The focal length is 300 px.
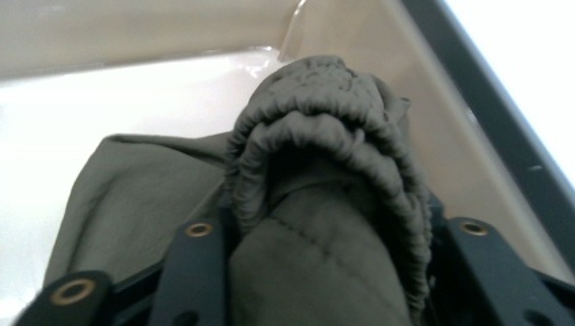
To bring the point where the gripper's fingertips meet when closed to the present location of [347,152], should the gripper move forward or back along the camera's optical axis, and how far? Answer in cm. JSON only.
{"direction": "back", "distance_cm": 5.1}

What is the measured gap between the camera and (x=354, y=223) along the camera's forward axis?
6.4cm

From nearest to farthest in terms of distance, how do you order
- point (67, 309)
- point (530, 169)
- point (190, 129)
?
point (67, 309) < point (530, 169) < point (190, 129)

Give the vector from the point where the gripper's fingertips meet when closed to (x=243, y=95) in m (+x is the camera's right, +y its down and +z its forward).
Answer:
(-0.035, -0.046, 0.055)

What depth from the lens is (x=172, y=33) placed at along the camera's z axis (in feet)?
0.493

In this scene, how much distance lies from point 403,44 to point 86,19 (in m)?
0.135

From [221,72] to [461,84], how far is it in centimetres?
12.3

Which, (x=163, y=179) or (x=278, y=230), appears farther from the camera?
(x=163, y=179)

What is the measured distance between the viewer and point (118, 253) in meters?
0.101

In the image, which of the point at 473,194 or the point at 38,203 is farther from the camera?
the point at 38,203

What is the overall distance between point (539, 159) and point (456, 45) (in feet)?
0.144

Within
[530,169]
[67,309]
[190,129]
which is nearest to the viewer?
[67,309]

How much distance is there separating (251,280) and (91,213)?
3.02 inches

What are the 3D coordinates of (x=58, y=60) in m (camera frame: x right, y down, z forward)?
(-0.109, -0.049, 0.138)

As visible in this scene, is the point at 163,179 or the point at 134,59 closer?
the point at 163,179

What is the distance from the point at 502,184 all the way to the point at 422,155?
0.030m

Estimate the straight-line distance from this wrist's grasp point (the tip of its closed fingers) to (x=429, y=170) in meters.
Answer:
0.048

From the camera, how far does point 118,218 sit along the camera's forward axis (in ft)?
0.352

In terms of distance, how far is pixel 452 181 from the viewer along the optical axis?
4.34 inches

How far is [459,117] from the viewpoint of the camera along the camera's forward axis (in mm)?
102

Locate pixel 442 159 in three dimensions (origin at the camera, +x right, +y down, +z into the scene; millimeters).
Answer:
(59, -1, 112)

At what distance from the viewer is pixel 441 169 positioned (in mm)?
113

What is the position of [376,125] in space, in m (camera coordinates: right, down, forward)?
(0.019, -0.008, 0.064)

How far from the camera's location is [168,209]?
0.118m

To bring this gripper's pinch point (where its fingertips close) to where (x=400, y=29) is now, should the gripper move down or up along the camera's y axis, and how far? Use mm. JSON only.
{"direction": "up", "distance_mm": 60}

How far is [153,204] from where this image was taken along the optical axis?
0.117 meters

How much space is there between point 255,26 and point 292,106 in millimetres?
119
